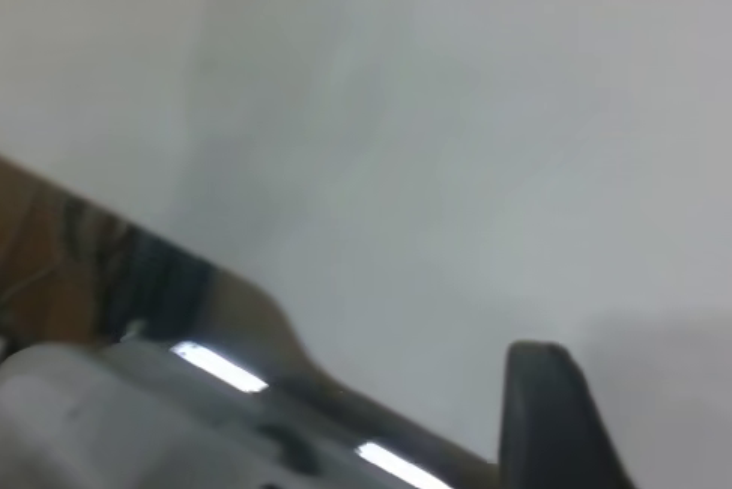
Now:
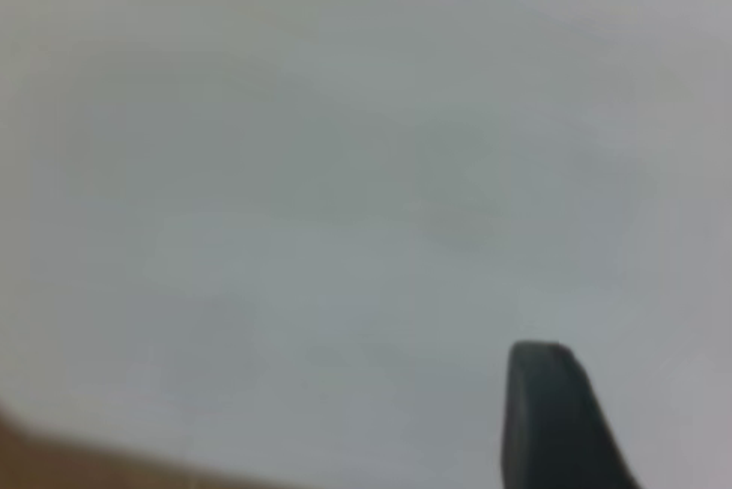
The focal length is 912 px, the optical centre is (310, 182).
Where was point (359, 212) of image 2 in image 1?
[641, 260]
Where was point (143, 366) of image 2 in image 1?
[413, 367]
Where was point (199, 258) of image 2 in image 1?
[474, 277]
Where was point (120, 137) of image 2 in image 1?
[416, 147]
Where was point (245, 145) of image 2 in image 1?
[535, 171]
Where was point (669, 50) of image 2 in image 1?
out of view
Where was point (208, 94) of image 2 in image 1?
[505, 112]
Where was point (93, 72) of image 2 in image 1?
[399, 77]
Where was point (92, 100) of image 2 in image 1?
[394, 105]
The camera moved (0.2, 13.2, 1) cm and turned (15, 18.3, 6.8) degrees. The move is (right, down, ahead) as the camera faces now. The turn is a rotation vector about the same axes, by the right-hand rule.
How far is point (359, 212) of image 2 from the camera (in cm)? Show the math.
Match in image 1: (641, 260)
Lens distortion: small
Without the rotation = (641, 260) rotated by (-15, -18.3, -6.8) degrees = (365, 477)
Disparity in y = 477 - 212 = 265 px
Pixels from centre = 477 - 182 = 295 px
Depth = (focal length * move down - pixels from centre * move ahead) / disparity = (912 * 13.2 - 295 * 1) / 265 = (12038.4 - 295) / 265 = 11743.4 / 265 = 44.3 cm
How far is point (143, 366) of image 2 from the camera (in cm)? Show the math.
Match in image 1: (413, 367)
Lens distortion: small
Without the rotation = (413, 367) rotated by (-15, -18.3, -6.8) degrees = (153, 644)
Disparity in y = 644 - 366 = 278 px
Pixels from centre = 644 - 182 = 462 px
Depth = (focal length * move down - pixels from centre * move ahead) / disparity = (912 * 13.2 - 462 * 1) / 278 = (12038.4 - 462) / 278 = 11576.4 / 278 = 41.6 cm
